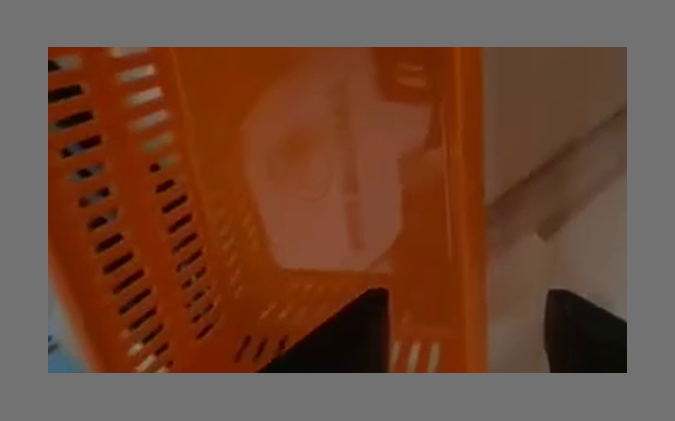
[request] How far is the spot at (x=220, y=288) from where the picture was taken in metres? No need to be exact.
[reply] 0.22 m.
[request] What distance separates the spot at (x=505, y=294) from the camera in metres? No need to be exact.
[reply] 0.17 m.
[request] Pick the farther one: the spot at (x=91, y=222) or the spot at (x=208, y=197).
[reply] The spot at (x=208, y=197).
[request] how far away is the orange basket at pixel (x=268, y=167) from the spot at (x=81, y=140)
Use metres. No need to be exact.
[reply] 0.06 m.
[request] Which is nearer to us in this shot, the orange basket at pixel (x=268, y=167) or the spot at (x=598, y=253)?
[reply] The spot at (x=598, y=253).
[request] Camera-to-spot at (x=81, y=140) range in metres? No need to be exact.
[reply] 0.17 m.
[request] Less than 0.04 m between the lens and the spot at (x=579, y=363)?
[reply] No.
